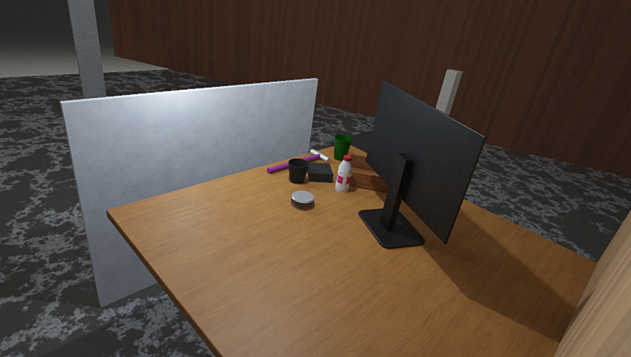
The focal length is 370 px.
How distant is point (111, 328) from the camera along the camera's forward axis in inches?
60.94

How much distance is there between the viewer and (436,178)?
104.3cm

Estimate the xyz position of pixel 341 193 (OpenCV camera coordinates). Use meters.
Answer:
(0.103, 0.058, 1.472)

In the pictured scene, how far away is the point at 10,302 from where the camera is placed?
1.59 metres

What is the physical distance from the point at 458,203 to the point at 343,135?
877mm

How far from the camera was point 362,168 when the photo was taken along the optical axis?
5.533ft

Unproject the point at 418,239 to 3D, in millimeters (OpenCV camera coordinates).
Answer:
(350, 206, 1242)

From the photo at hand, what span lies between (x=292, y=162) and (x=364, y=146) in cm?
121.3

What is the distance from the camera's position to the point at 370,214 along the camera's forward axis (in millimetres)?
1339

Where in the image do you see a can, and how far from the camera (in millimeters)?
(302, 200), 1315 millimeters

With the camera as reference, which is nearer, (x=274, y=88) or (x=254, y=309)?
(x=254, y=309)

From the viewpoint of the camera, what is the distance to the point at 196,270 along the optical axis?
99.1cm

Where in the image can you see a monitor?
(418,167)

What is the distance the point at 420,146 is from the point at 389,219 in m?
0.28

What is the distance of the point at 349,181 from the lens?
146.5 cm

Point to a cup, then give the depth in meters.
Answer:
(298,172), 1.454 meters

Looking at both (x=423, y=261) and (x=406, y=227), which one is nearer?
(x=423, y=261)

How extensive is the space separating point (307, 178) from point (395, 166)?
46.1 cm

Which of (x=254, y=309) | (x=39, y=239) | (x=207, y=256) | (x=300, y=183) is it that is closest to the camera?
(x=254, y=309)

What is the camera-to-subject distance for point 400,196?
1202 mm

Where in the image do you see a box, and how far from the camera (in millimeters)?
(320, 172), 1513 millimeters
